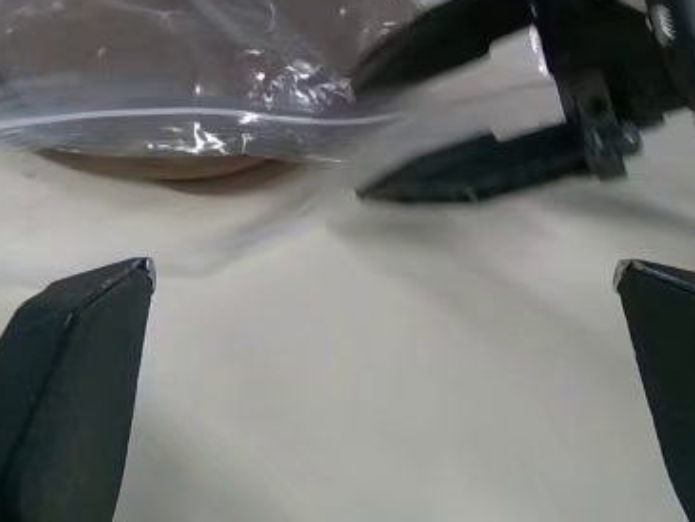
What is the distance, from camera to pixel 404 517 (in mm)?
214

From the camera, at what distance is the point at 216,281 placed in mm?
258

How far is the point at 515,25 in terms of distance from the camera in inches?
9.73

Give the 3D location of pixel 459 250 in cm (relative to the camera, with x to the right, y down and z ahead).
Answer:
(4.0, -0.4, 27.2)

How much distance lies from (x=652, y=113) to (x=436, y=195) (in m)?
0.072

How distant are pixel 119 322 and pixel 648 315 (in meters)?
0.067

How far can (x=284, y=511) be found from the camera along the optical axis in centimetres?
21.2

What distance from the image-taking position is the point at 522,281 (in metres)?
0.266

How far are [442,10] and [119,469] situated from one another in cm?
20.7

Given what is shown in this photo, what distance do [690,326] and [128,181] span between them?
0.232 metres

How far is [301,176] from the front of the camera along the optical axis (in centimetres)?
28.7

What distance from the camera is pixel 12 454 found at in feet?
0.196

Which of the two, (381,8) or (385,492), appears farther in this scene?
(381,8)

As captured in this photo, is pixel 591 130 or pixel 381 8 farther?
pixel 381 8

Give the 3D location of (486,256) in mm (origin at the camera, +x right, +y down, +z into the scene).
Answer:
(50, -2, 272)

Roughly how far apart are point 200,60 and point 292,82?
1.45 inches

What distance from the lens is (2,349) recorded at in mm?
70

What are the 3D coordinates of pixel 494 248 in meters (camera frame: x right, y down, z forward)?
(0.053, -0.004, 0.273)

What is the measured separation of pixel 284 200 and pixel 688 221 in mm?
153

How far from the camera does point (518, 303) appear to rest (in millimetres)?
260
